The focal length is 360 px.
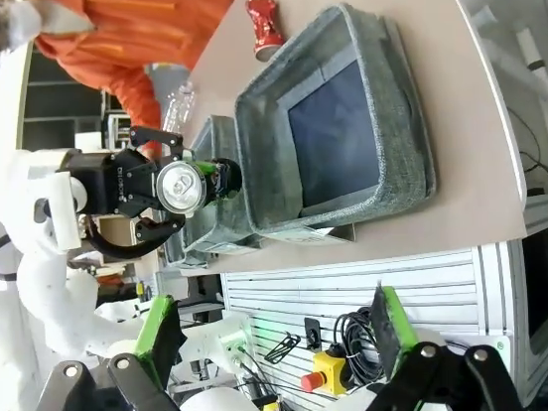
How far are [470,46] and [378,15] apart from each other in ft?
0.443

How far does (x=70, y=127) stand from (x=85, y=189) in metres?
5.770

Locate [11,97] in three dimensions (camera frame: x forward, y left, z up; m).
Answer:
(4.340, 4.050, 1.665)

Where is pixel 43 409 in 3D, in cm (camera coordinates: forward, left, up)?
(6.9, 6.0, -5.4)

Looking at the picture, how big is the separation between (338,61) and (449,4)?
176mm

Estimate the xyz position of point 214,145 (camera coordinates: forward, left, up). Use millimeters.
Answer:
(604, 101, 103)

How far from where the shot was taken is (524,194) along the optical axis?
0.268 meters

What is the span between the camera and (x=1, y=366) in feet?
8.894

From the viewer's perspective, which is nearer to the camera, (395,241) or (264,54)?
(395,241)

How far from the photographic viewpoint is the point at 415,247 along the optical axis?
0.384 metres

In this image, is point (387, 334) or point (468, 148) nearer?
point (387, 334)

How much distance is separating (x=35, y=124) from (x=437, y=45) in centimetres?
610.2

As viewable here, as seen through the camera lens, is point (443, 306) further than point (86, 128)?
No

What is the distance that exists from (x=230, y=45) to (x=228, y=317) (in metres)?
0.822

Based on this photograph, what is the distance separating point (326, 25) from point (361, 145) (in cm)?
15.3

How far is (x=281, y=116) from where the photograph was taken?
0.574 m

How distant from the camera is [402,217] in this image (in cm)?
39.8

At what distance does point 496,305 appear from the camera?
0.410 metres

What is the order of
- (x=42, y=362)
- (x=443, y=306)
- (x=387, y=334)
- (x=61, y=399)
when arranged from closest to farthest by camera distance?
(x=61, y=399)
(x=387, y=334)
(x=443, y=306)
(x=42, y=362)

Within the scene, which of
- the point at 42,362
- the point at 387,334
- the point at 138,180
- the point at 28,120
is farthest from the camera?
the point at 28,120

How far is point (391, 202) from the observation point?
328 millimetres

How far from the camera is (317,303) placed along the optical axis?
78.1 centimetres

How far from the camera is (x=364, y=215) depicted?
37.1 cm
